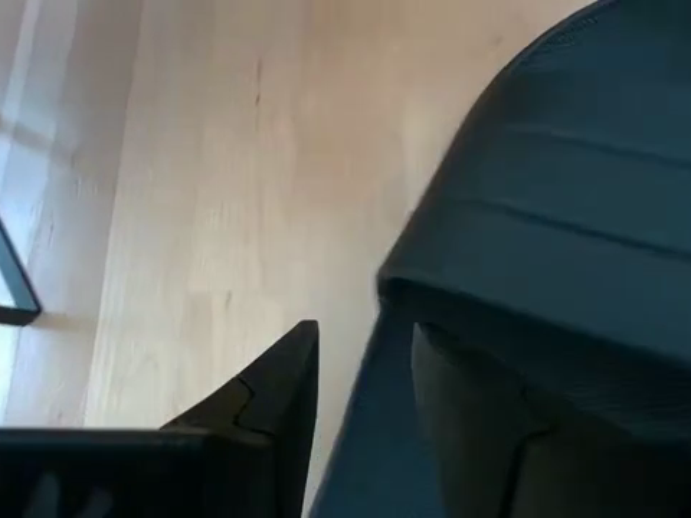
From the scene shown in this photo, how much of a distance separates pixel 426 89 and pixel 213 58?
10.9 cm

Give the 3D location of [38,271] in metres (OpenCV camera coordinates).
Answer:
(-0.155, 0.006, 0.226)

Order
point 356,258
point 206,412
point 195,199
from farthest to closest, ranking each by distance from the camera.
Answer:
point 195,199 → point 356,258 → point 206,412

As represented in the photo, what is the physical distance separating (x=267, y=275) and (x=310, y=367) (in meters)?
0.106

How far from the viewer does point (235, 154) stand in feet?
0.677

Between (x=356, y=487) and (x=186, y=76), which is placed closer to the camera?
(x=356, y=487)

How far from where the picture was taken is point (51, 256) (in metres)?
0.226

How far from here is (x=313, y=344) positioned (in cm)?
9.1

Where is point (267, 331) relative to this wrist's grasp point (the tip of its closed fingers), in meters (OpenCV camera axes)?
(-0.036, 0.008, 0.070)

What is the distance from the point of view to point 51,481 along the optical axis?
1.33 inches

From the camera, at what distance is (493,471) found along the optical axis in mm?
67

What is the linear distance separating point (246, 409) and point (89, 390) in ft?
0.561

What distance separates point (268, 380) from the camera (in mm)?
74

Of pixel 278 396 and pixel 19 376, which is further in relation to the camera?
pixel 19 376

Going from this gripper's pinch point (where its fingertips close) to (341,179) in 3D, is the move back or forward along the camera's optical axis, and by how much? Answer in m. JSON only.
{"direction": "forward", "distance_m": 0.077}

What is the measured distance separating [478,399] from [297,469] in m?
0.032

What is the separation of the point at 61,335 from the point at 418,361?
0.185 metres

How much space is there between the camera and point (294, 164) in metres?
0.195

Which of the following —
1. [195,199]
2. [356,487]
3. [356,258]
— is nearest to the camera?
[356,487]

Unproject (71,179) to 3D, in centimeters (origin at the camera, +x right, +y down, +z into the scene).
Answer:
(-14.3, -4.2, 23.5)

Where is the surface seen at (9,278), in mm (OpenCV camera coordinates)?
(-173, 10, 230)

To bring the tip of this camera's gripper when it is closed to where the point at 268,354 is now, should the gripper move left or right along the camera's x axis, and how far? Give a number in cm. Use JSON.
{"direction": "left", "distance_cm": 2.0}

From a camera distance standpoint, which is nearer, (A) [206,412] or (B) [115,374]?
(A) [206,412]

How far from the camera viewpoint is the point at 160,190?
0.215 m

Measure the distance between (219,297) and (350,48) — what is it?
12.0cm

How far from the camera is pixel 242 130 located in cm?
20.8

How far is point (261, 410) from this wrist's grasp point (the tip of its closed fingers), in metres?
0.049
